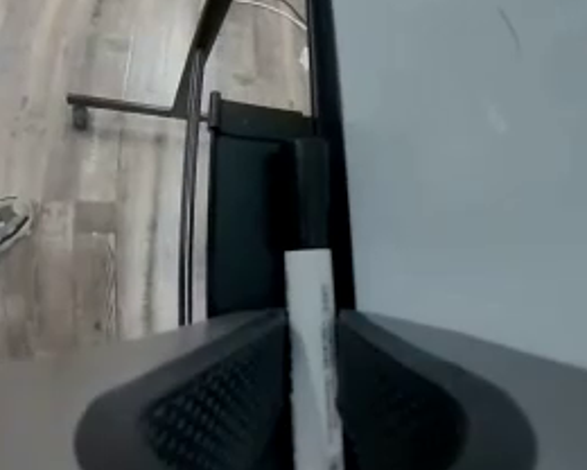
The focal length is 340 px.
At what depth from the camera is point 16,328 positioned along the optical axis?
75.3cm

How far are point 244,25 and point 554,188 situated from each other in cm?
123.0

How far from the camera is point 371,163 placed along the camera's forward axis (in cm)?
11.2

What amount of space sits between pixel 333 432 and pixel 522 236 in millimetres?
97

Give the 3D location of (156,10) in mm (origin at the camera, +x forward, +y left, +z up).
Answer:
(897, 456, 696)

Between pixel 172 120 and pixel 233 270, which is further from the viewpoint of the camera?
pixel 172 120

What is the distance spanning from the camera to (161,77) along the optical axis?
90.7cm

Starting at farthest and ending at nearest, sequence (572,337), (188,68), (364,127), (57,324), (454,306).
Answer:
(57,324)
(188,68)
(364,127)
(454,306)
(572,337)

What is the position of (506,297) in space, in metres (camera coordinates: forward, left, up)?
(0.071, -0.047, -0.016)

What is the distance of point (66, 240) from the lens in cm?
80.9

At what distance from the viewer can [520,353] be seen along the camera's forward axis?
6.8cm

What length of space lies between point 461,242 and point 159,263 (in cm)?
91.7

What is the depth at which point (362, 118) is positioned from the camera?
0.380 ft

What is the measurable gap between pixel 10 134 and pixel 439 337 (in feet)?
3.480

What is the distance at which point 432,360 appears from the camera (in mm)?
82

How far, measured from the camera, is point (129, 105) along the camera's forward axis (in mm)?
785

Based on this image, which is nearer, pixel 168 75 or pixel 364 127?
pixel 364 127

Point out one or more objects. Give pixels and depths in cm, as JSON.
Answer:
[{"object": "black ledge", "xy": [253, 188], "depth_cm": 12.6}, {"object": "slim white cylindrical whiteboard marker", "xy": [312, 403], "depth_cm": 12.2}]
